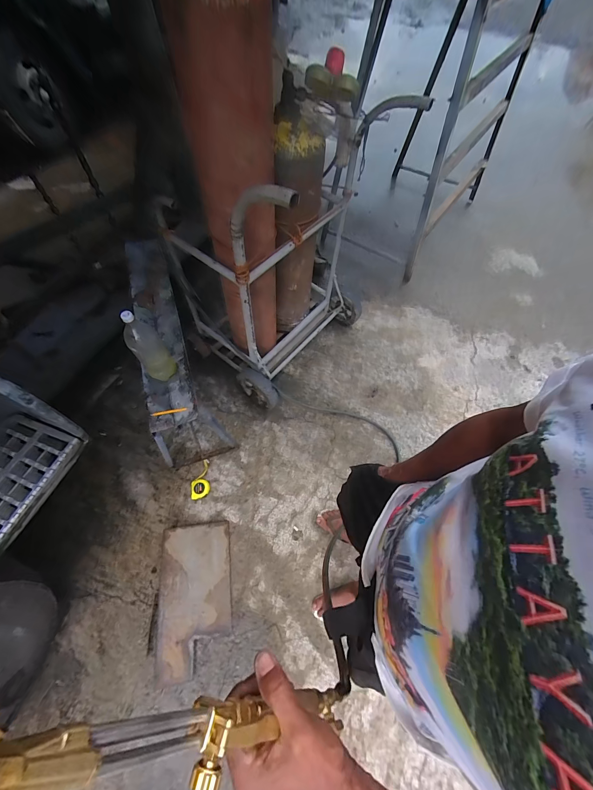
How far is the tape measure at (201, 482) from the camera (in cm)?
133.4
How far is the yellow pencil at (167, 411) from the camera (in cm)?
101.3
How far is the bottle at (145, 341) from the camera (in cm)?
95.3
